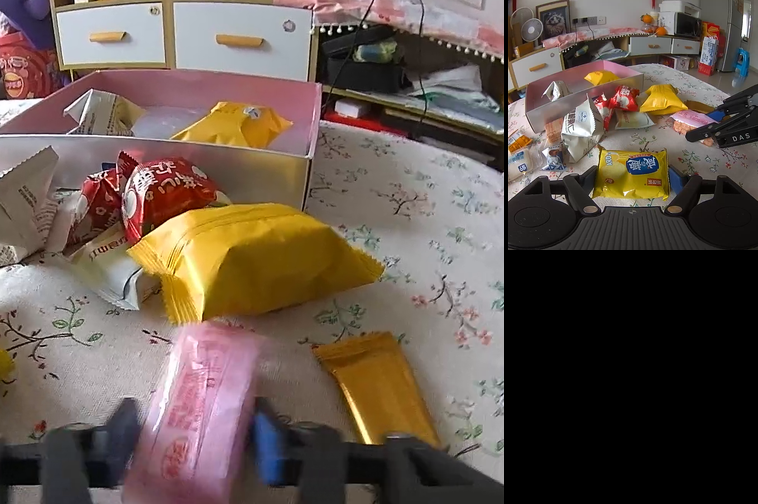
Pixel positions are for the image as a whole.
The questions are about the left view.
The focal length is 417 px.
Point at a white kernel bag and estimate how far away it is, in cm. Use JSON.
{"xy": [12, 207], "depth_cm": 21.1}
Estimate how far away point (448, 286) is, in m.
0.22
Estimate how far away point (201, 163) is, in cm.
25.4
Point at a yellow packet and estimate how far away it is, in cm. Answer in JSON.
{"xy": [235, 124], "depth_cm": 27.2}
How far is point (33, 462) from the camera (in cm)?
8.4
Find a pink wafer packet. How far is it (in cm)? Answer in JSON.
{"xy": [202, 408], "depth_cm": 12.8}
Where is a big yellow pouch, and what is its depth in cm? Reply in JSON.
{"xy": [252, 261], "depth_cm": 17.1}
